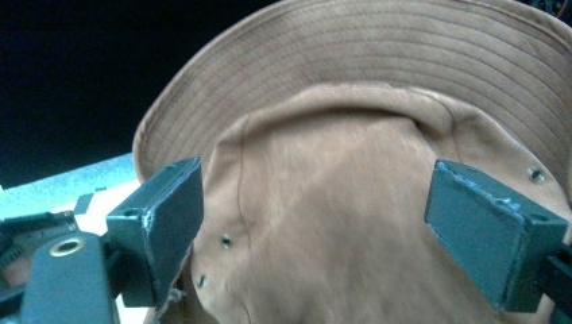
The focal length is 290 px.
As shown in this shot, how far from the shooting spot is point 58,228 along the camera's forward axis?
0.29 meters

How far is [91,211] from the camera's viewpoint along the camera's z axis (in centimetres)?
42.9

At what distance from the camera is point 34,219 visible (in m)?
0.29

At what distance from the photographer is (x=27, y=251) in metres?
0.27

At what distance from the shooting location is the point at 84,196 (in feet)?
1.48
